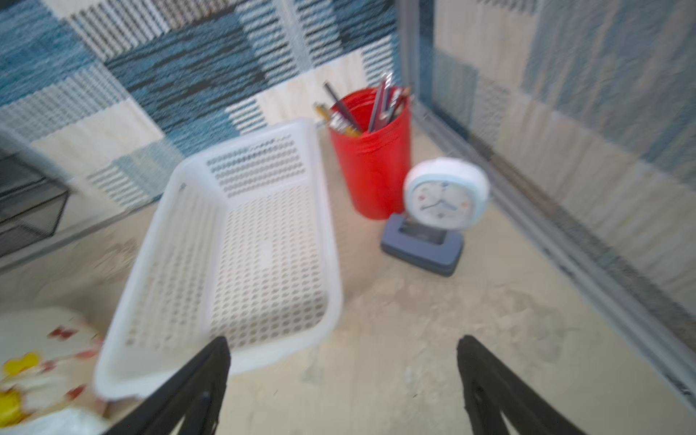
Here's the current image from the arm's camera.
Do you need to move left to be aligned with the white perforated basket @ (331, 241)? Format: JSON Answer: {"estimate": true}
Robot, how far forward along the gripper's axis is the small white clock @ (444, 196) from your fingertips (cm)? Format: JSON Answer: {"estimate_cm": 23.8}
Is the white perforated basket @ (331, 241) still farther away than 25 cm along the line the tool tip is pointing? Format: JSON Answer: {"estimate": false}
Need the left-right offset of the small white clock @ (444, 196) wrt the fingertips. (in cm) Format: JSON Use signs: + is right. Answer: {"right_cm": 13.0}
